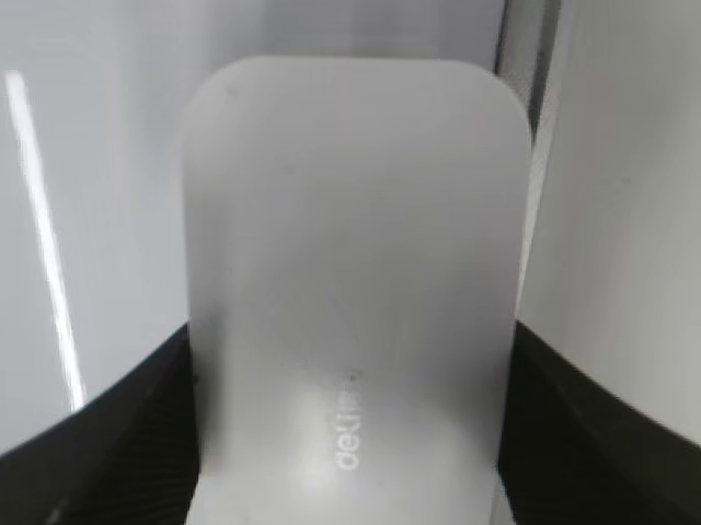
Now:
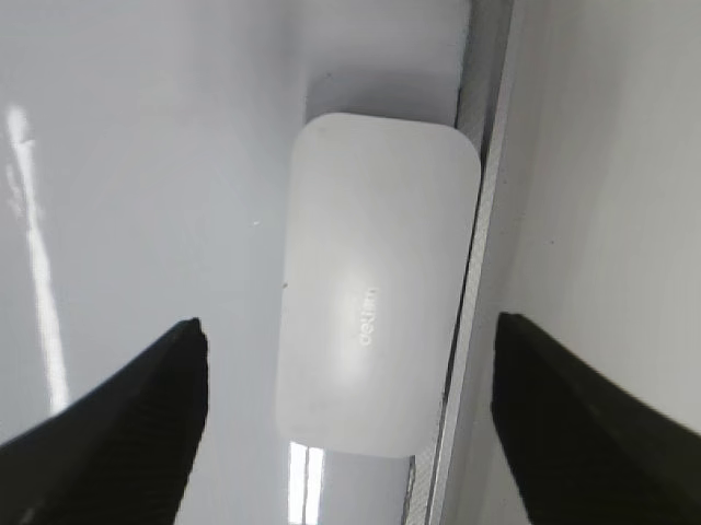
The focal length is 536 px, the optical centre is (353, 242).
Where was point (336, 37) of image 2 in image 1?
out of view
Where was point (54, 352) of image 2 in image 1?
out of view
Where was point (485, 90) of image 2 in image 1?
out of view
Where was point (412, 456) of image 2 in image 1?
hidden
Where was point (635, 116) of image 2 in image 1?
out of view
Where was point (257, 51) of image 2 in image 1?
out of view
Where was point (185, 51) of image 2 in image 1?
out of view
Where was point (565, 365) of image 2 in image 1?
on the gripper
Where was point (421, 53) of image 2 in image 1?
out of view
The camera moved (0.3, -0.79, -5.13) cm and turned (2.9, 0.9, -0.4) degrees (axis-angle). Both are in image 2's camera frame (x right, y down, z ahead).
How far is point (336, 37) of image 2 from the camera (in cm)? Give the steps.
Same point in image 1: out of view, so can't triangulate
Estimated depth: about 18.7 cm
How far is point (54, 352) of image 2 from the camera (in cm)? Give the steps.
Same point in image 1: out of view, so can't triangulate
Estimated depth: about 23.8 cm
